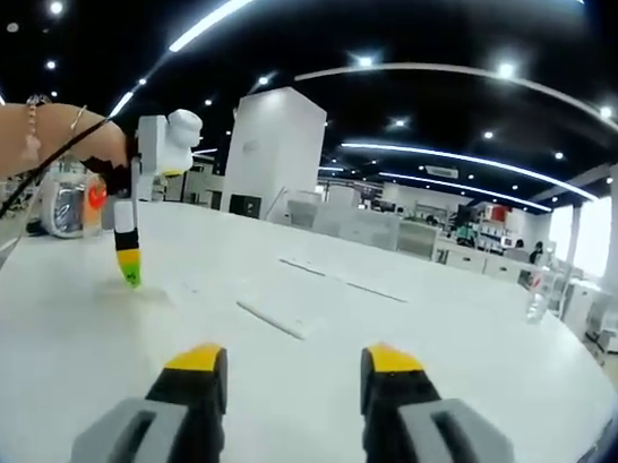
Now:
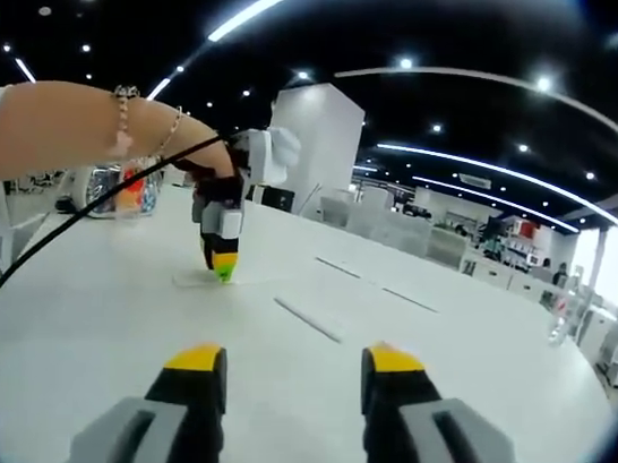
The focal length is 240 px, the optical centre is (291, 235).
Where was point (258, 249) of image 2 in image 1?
[221, 255]
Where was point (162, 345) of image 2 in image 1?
[128, 354]
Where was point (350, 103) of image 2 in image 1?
[312, 105]
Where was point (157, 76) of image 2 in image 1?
[120, 90]
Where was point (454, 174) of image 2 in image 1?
[420, 167]
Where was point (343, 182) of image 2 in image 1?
[309, 184]
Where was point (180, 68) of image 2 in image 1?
[142, 81]
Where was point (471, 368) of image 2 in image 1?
[446, 354]
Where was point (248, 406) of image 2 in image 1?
hidden
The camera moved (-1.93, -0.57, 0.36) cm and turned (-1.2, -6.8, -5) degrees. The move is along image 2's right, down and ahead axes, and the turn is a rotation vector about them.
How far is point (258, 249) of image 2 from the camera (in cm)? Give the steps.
Match in image 1: (221, 255)
Lens distortion: small
With the camera's turn undone = (221, 255) rotated by (1.2, 6.8, 5) degrees = (250, 245)
Disparity in x = 250 - 258 = -8 px, too small to triangulate
Estimated depth ≈ 52.1 cm
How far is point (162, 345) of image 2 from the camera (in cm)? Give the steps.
Match in image 1: (128, 354)
Lens distortion: too large to triangulate
Estimated depth ≈ 16.0 cm
